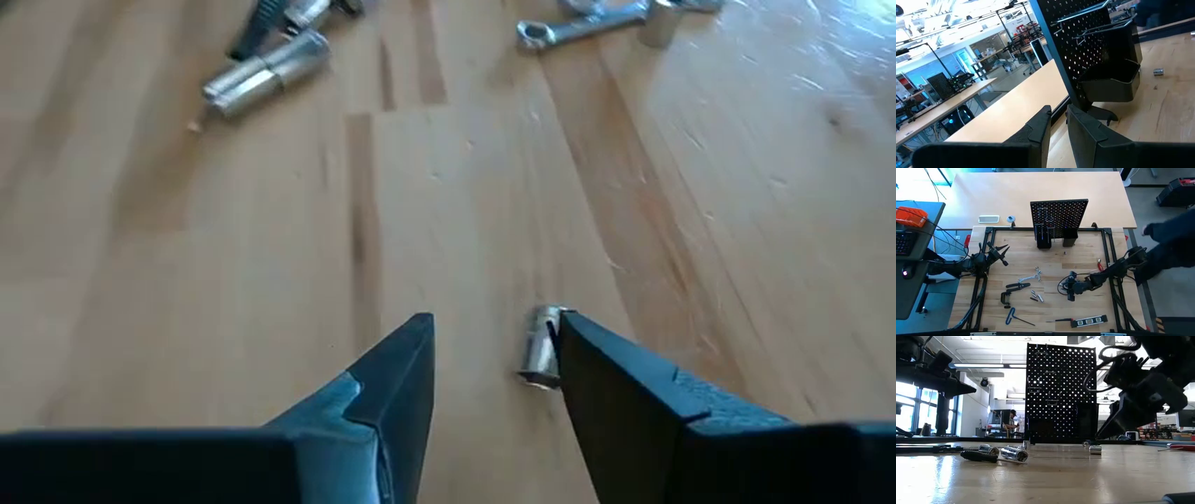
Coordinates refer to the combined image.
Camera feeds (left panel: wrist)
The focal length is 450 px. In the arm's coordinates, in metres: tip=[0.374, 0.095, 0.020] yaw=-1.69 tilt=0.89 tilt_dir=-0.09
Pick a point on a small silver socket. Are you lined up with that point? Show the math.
Small silver socket: pixel (540, 347)
Going straight down, the gripper lands at: (495, 370)
Gap right in the picture ≈ 0.014 m
Gap up in the picture ≈ 0.006 m
Picture right, in the arm's axes = (cos(yaw), sin(yaw)) = (cos(-1.69), sin(-1.69)) = (-0.119, -0.993)
Picture up, in the arm's axes = (-sin(yaw), cos(yaw)) = (0.993, -0.119)
Move = gap right × picture right + gap up × picture up = 0.014 × (-0.119, -0.993) + 0.006 × (0.993, -0.119) = (0.004, -0.015) m
Goal = tip + move = (0.374, 0.095) + (0.004, -0.015) = (0.378, 0.080) m
Length of the move = √(0.004² + (-0.015)²) = 0.016 m
Lined up (within 0.02 m)? 0.016 < 0.02, so yes
